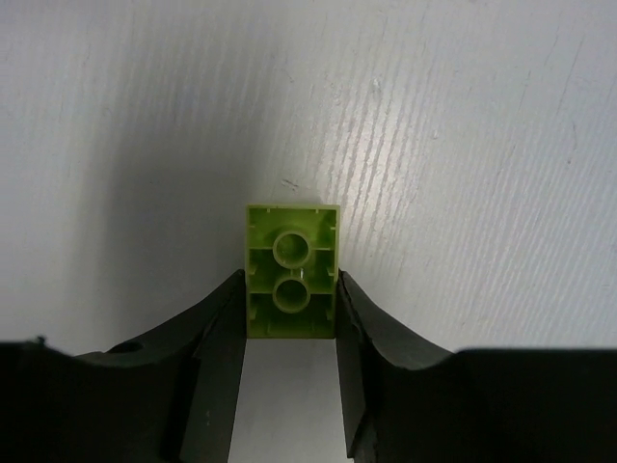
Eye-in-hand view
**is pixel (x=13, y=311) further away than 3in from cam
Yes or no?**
Yes

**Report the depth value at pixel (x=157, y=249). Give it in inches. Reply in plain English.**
In this image, the depth of pixel (x=157, y=249) is roughly 5.8in.

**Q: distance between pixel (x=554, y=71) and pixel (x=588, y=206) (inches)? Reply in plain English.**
The real-world distance between pixel (x=554, y=71) and pixel (x=588, y=206) is approximately 2.2in.

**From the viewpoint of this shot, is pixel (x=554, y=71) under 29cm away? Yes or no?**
Yes

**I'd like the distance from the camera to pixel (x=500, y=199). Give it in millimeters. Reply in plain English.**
Pixel (x=500, y=199) is at a depth of 153mm.

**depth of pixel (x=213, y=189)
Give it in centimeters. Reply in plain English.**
From where the picture was taken, pixel (x=213, y=189) is about 14.5cm away.

